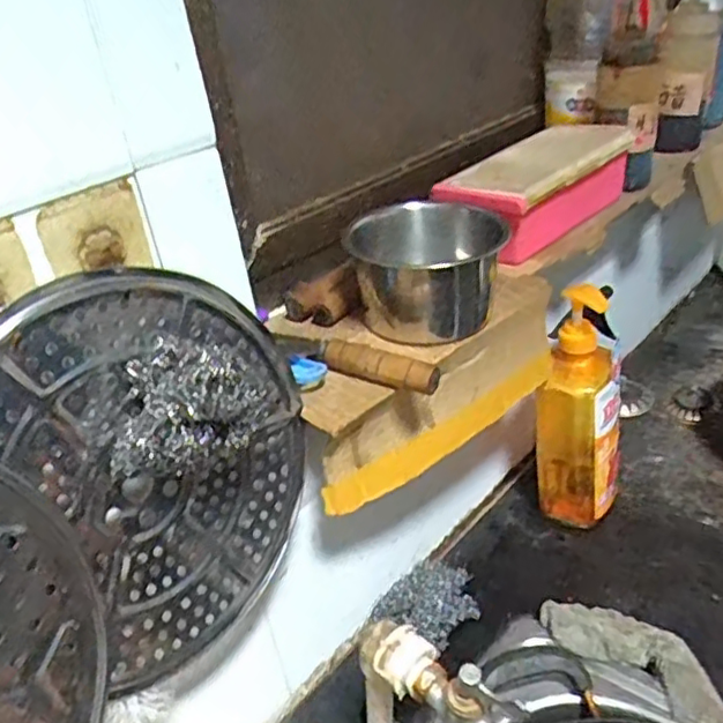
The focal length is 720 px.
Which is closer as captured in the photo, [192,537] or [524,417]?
[192,537]

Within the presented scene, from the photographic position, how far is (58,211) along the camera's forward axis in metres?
0.387

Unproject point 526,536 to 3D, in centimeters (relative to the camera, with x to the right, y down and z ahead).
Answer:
(18.1, 19.2, 78.6)

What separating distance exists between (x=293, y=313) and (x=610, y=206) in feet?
1.325

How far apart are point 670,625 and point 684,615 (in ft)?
0.057

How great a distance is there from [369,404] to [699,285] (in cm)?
103.6

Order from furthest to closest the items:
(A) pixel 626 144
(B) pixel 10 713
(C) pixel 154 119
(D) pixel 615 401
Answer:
1. (A) pixel 626 144
2. (D) pixel 615 401
3. (C) pixel 154 119
4. (B) pixel 10 713

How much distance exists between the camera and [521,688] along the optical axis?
0.609m

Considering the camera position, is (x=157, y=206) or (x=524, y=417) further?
(x=524, y=417)

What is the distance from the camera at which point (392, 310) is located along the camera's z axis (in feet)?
1.945

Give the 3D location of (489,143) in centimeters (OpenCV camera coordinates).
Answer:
(16.1, -27.5, 90.3)

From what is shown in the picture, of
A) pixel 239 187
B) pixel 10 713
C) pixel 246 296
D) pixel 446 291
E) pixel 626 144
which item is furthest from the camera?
pixel 626 144

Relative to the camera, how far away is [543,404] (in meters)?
0.726

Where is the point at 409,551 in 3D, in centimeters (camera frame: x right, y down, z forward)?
(5.1, 20.0, 75.5)

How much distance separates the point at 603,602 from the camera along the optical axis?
698 mm

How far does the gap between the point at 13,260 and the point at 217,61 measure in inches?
11.32

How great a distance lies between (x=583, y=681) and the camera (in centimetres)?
60.7

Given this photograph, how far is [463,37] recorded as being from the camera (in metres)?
0.991

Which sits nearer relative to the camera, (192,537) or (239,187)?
(192,537)

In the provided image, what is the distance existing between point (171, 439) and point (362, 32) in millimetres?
732

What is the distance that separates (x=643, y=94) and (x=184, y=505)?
79.4 cm

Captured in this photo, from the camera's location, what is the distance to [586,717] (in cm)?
59.1

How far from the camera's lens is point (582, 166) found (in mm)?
704
